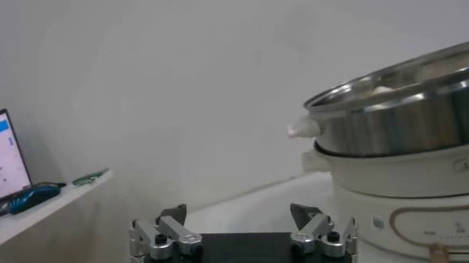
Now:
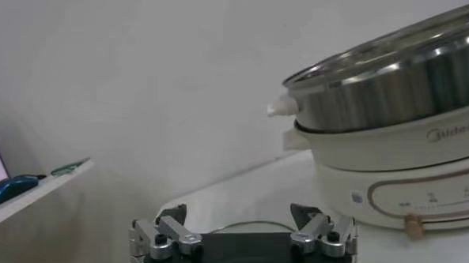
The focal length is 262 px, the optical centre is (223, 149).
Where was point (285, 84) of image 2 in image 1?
[306, 106]
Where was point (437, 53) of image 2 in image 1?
[463, 85]
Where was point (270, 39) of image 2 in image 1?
[289, 60]
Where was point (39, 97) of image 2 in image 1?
[65, 109]
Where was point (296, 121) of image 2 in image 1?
[317, 143]
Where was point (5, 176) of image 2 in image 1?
[27, 183]
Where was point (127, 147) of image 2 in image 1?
[145, 160]
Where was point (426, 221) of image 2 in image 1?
[453, 252]
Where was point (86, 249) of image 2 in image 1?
[98, 259]
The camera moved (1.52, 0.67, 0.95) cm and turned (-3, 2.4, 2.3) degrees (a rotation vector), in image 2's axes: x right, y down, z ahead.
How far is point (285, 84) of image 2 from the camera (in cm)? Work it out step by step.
Same point in image 1: (306, 106)
Lens distortion: small
With the camera's turn undone = (306, 106) rotated by (3, -2.4, -2.3) degrees = (293, 89)
Shift in x = 293 - 285 = 8 px, too small to triangulate
Depth by eye ≈ 39.0 cm
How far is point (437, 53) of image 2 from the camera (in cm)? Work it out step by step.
Same point in image 1: (463, 85)
Lens distortion: small
With the camera's turn undone = (463, 85) rotated by (3, -2.4, -2.3) degrees = (444, 64)
Shift in y = 64 - 53 = 11 px
Pixels from centre = 64 - 149 = -85 px
Depth = (focal length · move down - pixels from centre · move ahead) / shift = (262 · 0.67 - (-85) · 0.95) / 11 = (175.54 - (-80.75)) / 11 = 256.29 / 11 = 23.3 cm
